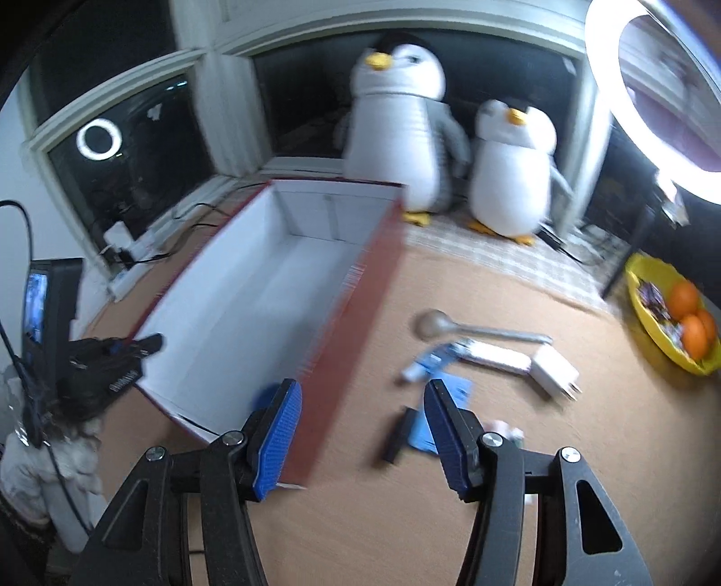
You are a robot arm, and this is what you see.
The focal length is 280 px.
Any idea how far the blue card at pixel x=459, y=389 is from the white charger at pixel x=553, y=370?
10.2 centimetres.
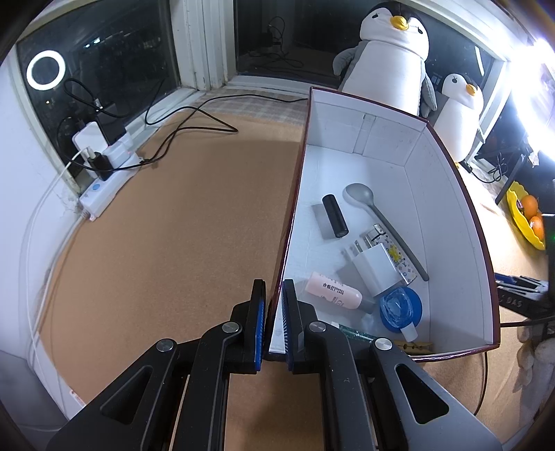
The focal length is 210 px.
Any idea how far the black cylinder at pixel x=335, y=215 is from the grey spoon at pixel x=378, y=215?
6.9 centimetres.
